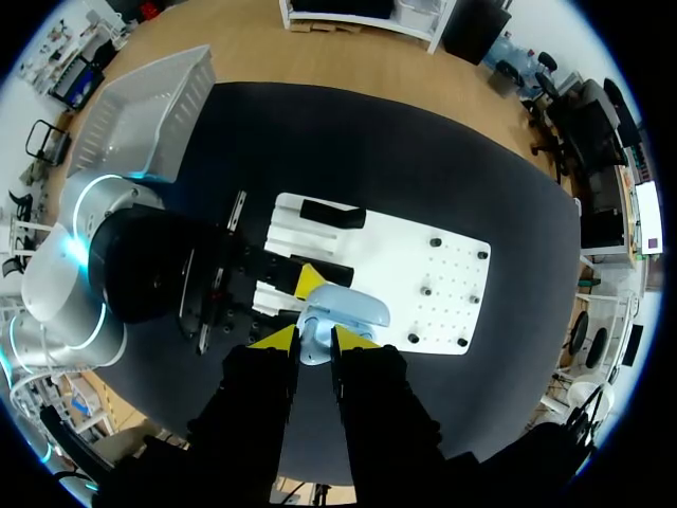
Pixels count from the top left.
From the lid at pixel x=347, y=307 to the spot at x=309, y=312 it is 1.0 inches.
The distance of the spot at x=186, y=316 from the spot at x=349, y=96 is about 13.2 inches.
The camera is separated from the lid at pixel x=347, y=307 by 4.4 inches.
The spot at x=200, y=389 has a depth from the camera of 9.8 inches.
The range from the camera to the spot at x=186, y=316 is 5.3 inches.
